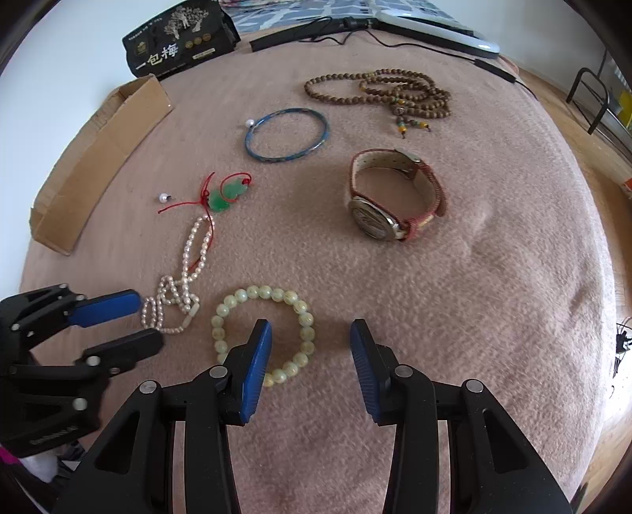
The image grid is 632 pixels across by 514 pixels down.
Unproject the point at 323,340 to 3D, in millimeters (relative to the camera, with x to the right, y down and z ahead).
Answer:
(7, 41, 125)

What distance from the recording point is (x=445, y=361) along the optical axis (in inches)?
4.27

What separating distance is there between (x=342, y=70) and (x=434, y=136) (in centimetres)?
14.5

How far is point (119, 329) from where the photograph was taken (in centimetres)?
14.7

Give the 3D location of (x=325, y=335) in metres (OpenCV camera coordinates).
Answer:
(0.008, 0.038, 0.125)

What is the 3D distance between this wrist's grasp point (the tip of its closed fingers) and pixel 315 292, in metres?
0.02

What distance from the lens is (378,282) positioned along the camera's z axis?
130 millimetres

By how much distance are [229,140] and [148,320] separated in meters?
0.16

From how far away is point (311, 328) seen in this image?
12.6 centimetres

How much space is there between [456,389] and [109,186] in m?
0.36

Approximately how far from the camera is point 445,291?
12.1cm

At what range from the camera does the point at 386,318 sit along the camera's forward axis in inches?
4.83

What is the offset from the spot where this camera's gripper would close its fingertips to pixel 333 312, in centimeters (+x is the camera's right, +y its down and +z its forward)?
(1.1, -1.0, 0.0)

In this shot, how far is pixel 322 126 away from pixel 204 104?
17.3 cm

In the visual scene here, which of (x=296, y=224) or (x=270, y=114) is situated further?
(x=270, y=114)

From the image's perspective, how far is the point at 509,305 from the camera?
0.11 meters

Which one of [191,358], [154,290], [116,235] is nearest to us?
[191,358]

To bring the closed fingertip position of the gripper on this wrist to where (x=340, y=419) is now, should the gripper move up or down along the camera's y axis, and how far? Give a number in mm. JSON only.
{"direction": "down", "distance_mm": 45}

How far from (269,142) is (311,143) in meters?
0.04

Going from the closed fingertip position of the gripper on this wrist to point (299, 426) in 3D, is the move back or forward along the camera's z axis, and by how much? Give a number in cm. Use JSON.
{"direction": "back", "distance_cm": 1.9}

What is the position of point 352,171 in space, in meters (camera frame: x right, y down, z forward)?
(0.025, -0.054, 0.136)

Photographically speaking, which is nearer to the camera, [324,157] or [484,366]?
[484,366]

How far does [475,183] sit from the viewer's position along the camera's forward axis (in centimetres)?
13.9

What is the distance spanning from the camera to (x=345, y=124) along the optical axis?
0.17 meters

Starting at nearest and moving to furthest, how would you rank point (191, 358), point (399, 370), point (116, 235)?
point (399, 370) → point (191, 358) → point (116, 235)

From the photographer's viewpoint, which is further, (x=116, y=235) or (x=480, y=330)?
(x=116, y=235)
